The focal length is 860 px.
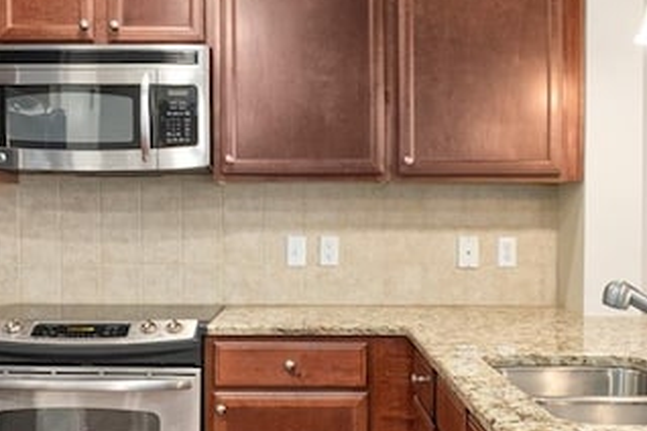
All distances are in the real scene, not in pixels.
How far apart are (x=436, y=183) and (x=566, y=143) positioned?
0.45m

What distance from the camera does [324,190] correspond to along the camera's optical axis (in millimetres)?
3159

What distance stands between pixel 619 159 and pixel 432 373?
3.65 feet

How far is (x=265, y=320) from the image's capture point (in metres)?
2.73

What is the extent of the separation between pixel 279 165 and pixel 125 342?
30.0 inches

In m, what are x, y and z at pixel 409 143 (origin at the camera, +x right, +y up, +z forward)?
(0.29, 0.24, 2.85)

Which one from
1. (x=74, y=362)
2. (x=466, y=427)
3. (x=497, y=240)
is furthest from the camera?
(x=497, y=240)

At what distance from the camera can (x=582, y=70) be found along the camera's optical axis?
2853 mm

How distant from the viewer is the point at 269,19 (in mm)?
2853

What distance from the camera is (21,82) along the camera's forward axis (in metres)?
2.77

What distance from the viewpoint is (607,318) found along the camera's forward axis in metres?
2.82

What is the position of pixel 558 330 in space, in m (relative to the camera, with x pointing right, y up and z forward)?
(0.70, -0.34, 2.55)

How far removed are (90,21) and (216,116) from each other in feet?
1.70

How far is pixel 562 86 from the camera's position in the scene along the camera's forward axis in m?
2.85

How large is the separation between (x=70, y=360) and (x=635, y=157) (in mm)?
1937

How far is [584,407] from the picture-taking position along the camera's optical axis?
5.88 ft

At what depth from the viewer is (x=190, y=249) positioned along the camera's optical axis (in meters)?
3.17

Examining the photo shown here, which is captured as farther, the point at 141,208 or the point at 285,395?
the point at 141,208

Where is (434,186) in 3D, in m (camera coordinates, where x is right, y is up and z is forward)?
(0.41, 0.11, 3.15)

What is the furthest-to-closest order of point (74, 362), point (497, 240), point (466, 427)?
point (497, 240)
point (74, 362)
point (466, 427)

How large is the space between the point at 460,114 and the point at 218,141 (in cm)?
81

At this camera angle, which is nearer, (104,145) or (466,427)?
(466,427)

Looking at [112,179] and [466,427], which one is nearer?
[466,427]
